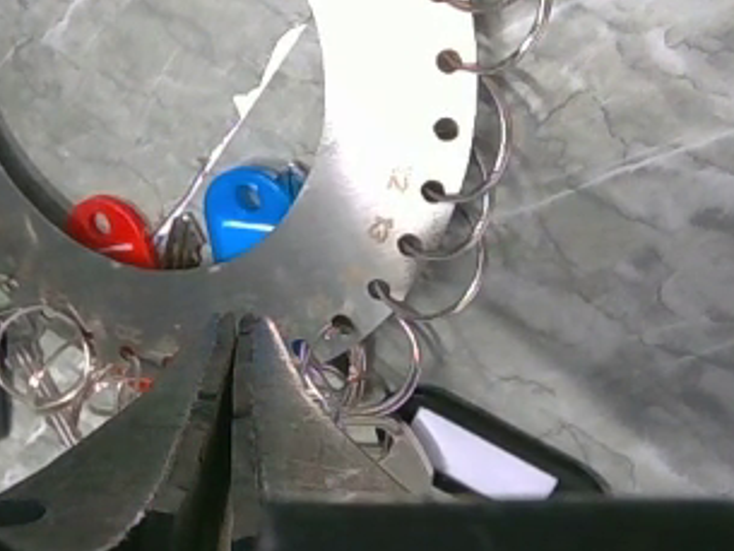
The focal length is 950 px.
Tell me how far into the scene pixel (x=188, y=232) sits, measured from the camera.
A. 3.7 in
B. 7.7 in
B.
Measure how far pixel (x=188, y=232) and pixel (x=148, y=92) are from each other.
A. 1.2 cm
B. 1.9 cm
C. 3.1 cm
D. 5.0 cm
C.
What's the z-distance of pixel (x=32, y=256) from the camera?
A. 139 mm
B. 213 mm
B.
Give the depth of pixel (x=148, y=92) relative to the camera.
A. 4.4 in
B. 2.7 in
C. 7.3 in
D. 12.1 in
C.
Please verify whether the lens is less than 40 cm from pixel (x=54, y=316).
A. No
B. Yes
B.
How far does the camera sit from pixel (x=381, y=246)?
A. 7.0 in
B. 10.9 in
A.
